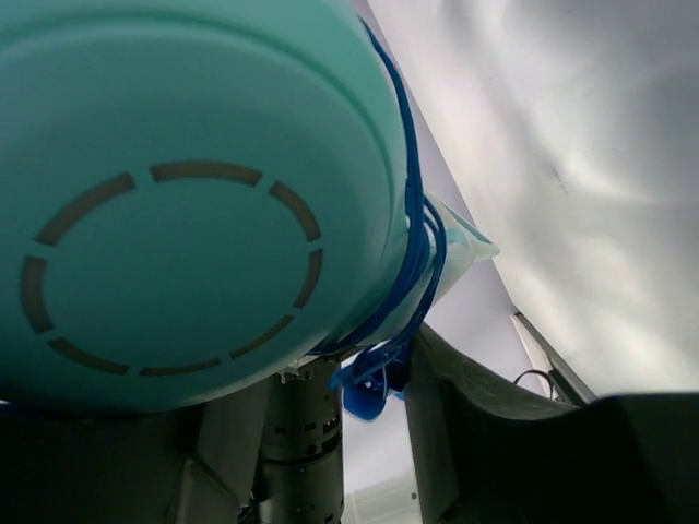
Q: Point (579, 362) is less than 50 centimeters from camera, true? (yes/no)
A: yes
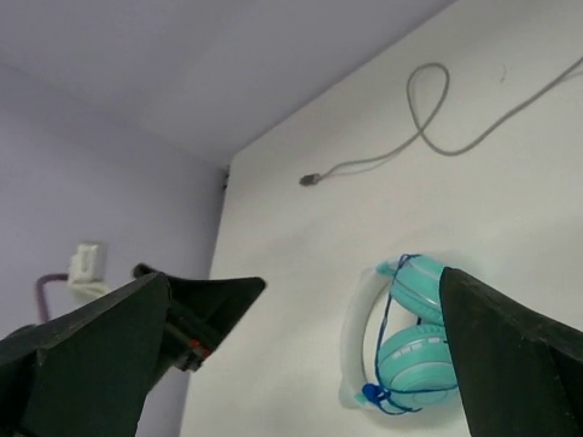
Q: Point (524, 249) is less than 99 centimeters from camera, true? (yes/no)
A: yes
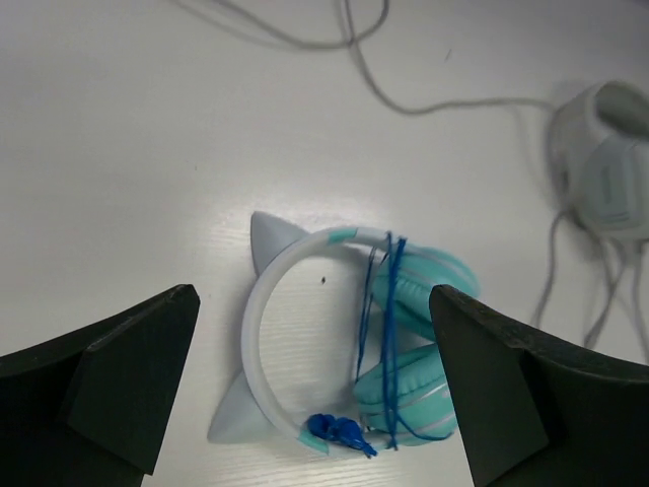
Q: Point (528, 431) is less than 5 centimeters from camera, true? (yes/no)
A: no
